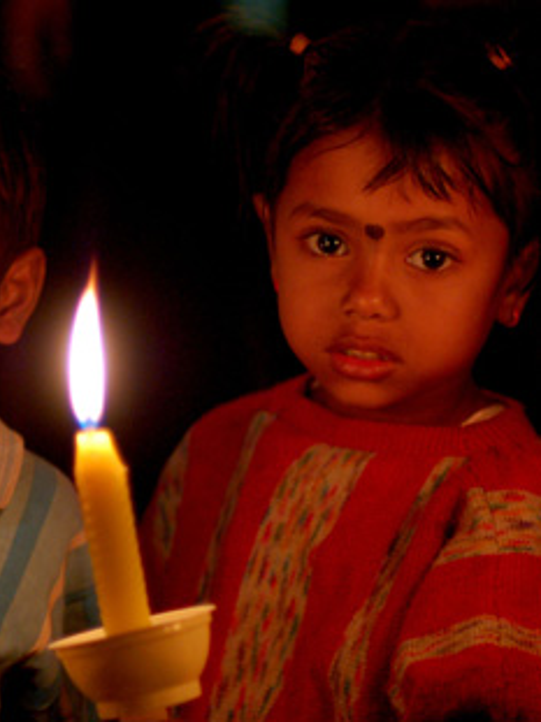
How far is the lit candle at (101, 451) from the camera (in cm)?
192.3
